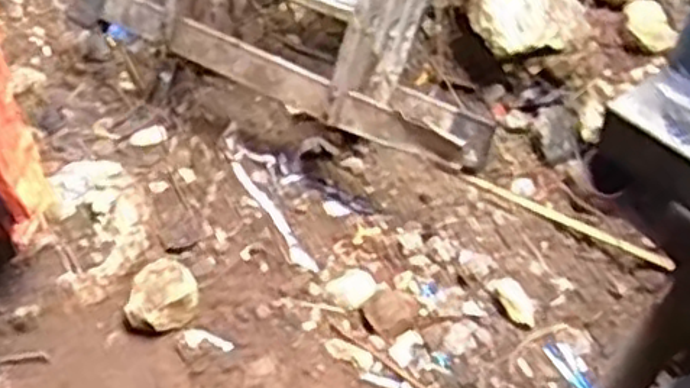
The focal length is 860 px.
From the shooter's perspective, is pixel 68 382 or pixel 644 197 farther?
pixel 68 382

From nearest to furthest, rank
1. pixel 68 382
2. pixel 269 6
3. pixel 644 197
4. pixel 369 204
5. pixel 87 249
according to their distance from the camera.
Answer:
1. pixel 644 197
2. pixel 68 382
3. pixel 87 249
4. pixel 369 204
5. pixel 269 6

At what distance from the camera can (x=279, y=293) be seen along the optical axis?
125.7cm

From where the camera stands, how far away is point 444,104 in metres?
1.456

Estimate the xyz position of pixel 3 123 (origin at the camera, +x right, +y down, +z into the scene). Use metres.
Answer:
(-0.423, -0.087, 1.082)

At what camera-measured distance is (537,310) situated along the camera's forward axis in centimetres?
124.9

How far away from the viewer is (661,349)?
0.854m

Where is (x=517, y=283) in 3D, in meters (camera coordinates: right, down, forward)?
(0.253, 0.131, 1.266)

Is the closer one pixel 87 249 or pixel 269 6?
pixel 87 249

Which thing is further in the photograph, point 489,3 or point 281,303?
point 489,3

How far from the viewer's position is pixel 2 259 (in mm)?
1272

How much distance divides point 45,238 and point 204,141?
1.092 ft

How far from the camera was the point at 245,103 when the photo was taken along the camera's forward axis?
5.073 feet

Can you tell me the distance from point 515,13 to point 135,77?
71.5cm

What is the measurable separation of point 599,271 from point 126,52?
0.991 m

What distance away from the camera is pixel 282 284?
4.171 ft

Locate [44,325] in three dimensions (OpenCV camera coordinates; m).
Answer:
(-0.416, 0.181, 1.215)

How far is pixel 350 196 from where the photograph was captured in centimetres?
142.2

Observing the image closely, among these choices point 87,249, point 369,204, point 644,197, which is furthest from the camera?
point 369,204

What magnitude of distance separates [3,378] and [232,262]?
0.349 m

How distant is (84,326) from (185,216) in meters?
0.241

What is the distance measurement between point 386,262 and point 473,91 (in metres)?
0.431

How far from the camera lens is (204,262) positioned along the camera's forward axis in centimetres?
132.0
